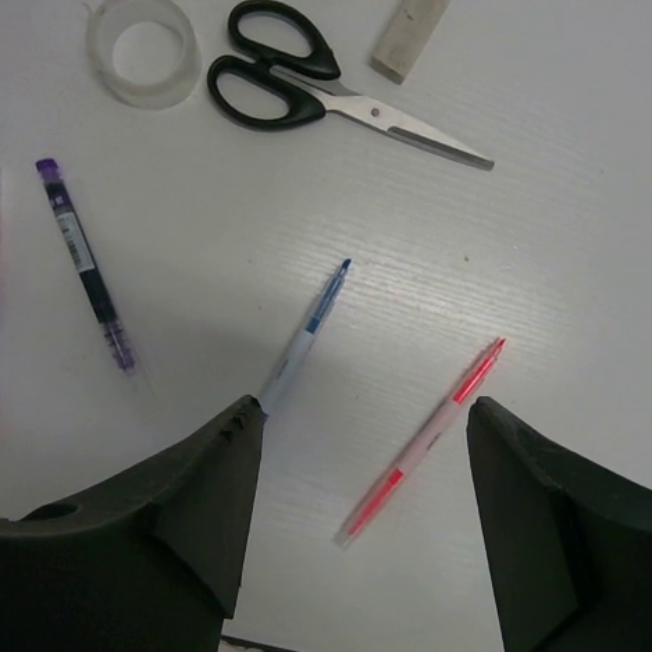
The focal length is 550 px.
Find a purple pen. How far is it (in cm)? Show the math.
Pixel: (60, 200)
Endpoints: (43, 159), (129, 373)
Size in pixels = √((129 - 43)² + (373 - 159)²) = 231 px
True size ≈ 11.3 cm
Depth = focal length · true size / size in pixels = 550 · 11.3 / 231 = 26.9 cm
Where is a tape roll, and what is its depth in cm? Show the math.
Pixel: (134, 6)
Endpoints: (93, 66), (193, 33)
Size in pixels = √((193 - 93)² + (66 - 33)²) = 105 px
True size ≈ 5.0 cm
Depth = focal length · true size / size in pixels = 550 · 5.0 / 105 = 26.2 cm
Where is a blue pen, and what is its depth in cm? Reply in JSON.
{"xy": [298, 349], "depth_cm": 28.9}
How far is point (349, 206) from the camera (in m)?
0.293
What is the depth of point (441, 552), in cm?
30.9
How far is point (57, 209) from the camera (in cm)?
26.6
